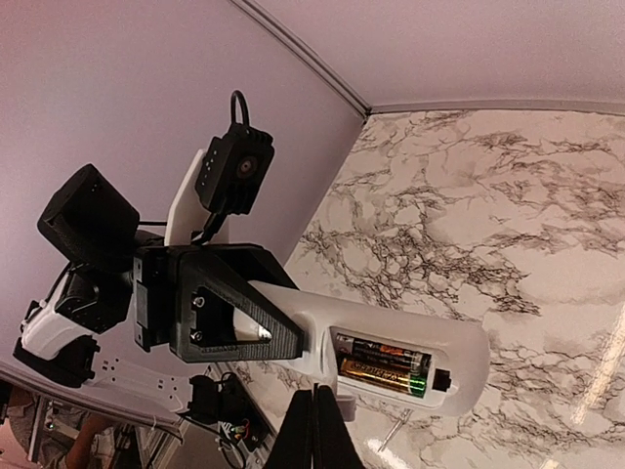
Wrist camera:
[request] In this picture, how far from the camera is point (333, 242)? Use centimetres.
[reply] Around 68.9 centimetres
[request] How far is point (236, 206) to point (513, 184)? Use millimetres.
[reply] Around 424 millimetres
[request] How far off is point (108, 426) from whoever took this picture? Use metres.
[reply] Around 1.086 metres
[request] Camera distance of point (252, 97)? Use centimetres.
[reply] Around 73.7 centimetres
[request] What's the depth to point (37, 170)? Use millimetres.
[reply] Around 528 millimetres
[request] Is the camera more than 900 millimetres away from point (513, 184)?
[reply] No
